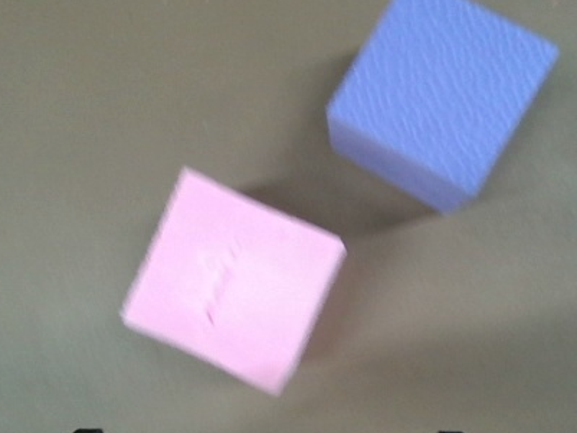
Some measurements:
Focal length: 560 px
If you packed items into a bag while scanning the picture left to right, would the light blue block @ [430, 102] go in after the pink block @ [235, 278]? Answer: yes
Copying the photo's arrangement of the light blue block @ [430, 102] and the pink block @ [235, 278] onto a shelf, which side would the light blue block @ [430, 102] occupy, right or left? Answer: right
